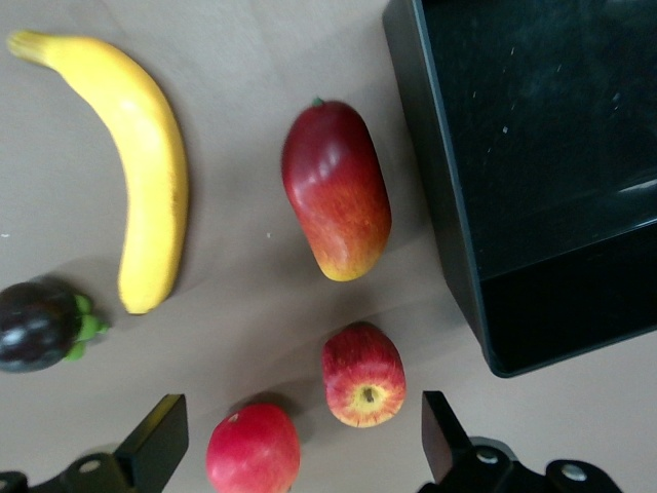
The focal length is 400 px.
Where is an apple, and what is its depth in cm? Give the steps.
Position in the image: (361, 362)
Opposite edges: (356, 323), (370, 425)
Apparent size = sqrt((370 - 356)^2 + (425 - 323)^2) = 103 px
True size: about 7.9 cm
Depth = focal length * true size / apparent size = 400 * 7.9 / 103 = 30.7 cm
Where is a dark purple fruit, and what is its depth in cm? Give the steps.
Position in the image: (39, 313)
Opposite edges: (40, 281), (40, 369)
Apparent size = 369 - 281 = 88 px
True size: about 6.1 cm
Depth = focal length * true size / apparent size = 400 * 6.1 / 88 = 27.7 cm
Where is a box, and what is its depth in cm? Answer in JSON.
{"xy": [528, 95], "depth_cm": 28.1}
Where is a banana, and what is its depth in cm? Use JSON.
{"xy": [108, 79], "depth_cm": 22.8}
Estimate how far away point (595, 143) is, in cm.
29.9
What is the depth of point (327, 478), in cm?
40.8
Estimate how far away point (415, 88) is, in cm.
21.7
